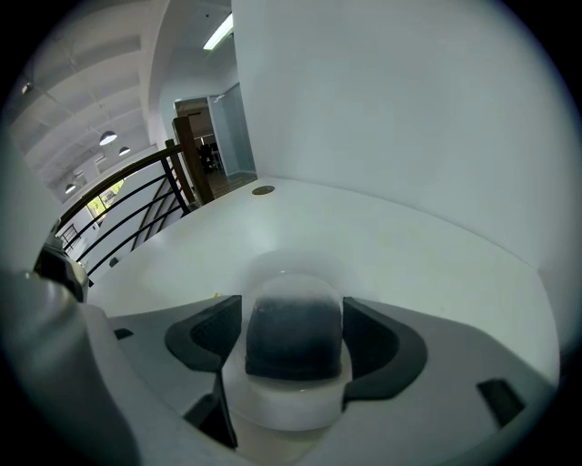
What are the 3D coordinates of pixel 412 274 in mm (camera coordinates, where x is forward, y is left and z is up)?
(140, -160, -57)

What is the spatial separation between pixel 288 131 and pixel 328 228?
28.0 cm

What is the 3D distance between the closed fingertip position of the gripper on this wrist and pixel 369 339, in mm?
71

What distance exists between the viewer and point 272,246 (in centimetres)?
21.5

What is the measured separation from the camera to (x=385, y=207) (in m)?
0.248

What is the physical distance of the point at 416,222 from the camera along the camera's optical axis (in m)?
0.203

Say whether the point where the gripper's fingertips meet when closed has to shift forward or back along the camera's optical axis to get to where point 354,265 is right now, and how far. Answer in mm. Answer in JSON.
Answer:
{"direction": "forward", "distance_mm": 62}

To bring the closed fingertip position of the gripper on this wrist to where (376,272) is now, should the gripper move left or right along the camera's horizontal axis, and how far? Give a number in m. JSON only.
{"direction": "right", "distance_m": 0.118}

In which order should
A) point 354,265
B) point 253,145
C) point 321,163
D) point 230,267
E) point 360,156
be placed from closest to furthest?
point 354,265 → point 230,267 → point 360,156 → point 321,163 → point 253,145

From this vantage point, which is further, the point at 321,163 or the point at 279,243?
the point at 321,163

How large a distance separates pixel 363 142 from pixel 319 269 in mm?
258

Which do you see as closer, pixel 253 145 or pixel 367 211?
pixel 367 211

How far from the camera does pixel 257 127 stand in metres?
0.366

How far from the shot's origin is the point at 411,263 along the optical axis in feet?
0.498

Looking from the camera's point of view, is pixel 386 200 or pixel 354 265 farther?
pixel 386 200

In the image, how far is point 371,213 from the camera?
241 millimetres

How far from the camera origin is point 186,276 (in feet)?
0.599

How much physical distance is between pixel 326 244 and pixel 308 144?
25.5 centimetres

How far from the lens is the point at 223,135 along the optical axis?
3437 millimetres

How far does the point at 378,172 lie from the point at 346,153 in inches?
3.09

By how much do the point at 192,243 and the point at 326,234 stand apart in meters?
0.257

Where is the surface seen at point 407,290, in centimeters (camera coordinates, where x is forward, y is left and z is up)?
(12.7, -14.0, -7.1)

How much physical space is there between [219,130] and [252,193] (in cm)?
457.5

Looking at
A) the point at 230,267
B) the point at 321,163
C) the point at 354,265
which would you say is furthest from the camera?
the point at 321,163

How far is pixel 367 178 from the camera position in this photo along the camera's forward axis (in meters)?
0.262

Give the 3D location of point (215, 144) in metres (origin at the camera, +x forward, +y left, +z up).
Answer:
(3.775, 2.455, 2.871)

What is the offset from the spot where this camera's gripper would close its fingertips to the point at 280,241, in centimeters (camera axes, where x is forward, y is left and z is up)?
(11.4, 0.9, 3.6)
